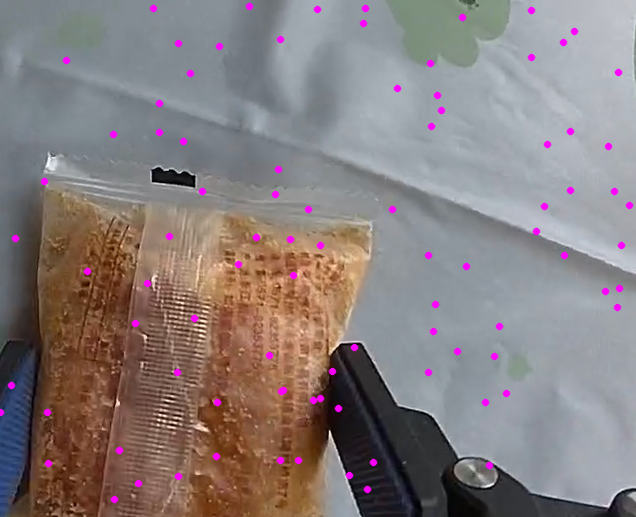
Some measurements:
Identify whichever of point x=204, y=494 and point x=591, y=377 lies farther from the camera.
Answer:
Point x=591, y=377.
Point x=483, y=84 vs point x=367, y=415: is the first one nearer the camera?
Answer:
No.
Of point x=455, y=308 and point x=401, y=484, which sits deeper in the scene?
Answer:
Point x=455, y=308.
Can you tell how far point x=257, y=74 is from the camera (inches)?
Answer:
5.8 inches.
